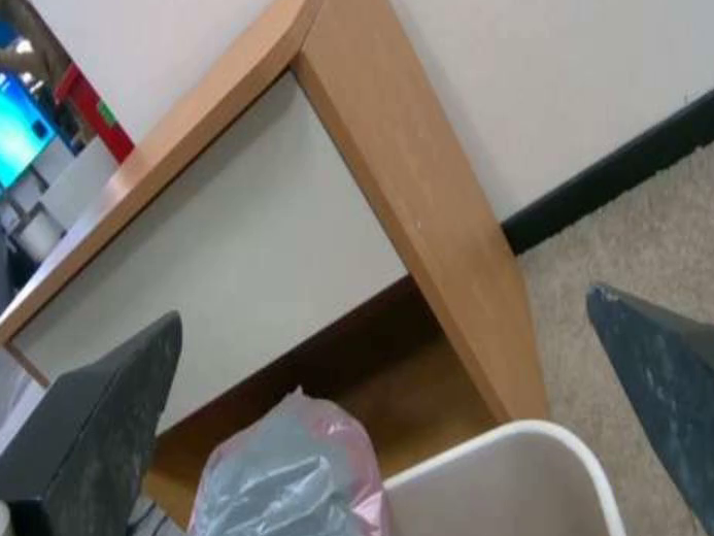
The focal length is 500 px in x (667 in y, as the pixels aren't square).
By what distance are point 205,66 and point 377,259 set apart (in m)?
0.43

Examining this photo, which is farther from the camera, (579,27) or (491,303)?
(579,27)

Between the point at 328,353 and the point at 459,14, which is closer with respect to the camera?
the point at 459,14

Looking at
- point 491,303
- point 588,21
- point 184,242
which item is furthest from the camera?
point 588,21

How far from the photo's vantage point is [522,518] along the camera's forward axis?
0.32m

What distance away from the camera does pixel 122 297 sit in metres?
0.45

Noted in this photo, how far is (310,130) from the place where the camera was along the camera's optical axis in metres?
0.35

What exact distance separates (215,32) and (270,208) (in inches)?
14.95

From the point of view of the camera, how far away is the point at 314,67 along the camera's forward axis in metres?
0.34

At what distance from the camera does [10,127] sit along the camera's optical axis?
18.073ft

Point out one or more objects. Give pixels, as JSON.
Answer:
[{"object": "bag", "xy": [285, 518]}]

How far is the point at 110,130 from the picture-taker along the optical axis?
93.7 centimetres

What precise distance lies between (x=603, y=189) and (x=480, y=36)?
0.862 ft

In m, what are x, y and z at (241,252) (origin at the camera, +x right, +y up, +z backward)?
(-0.095, 0.010, -0.416)

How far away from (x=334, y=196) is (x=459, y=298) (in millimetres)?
139

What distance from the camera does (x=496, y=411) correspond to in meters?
0.46

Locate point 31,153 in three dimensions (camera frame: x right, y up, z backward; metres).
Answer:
(-3.716, 0.983, -5.645)

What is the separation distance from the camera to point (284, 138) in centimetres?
36.0
